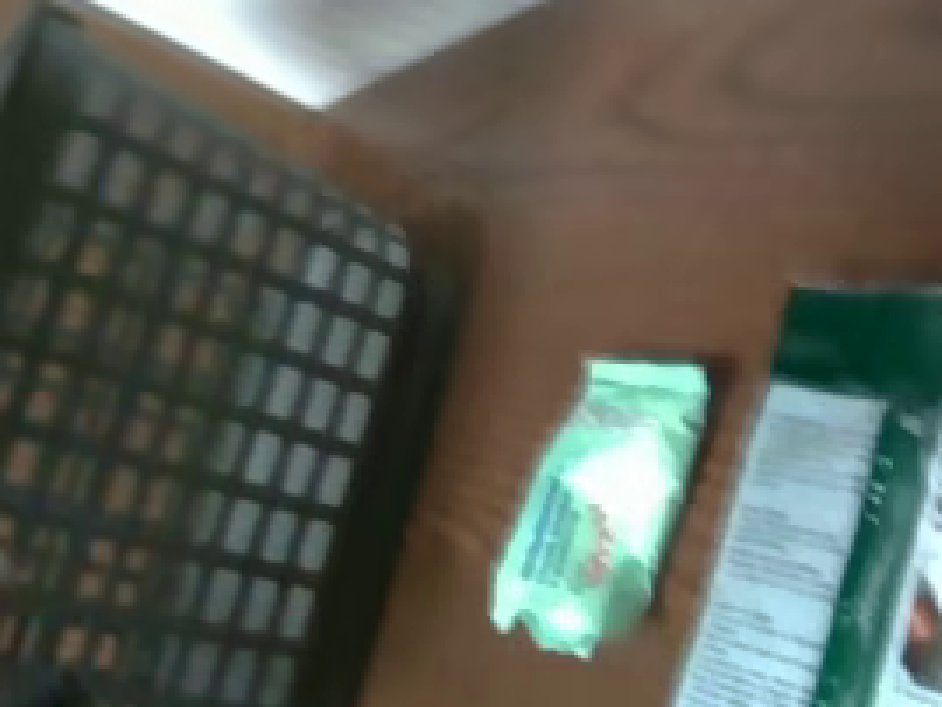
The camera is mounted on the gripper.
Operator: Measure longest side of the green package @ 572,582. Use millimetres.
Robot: 129 millimetres.
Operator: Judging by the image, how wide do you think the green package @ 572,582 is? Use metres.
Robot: 0.064 metres.
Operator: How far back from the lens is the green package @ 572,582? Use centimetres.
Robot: 46.7 centimetres.
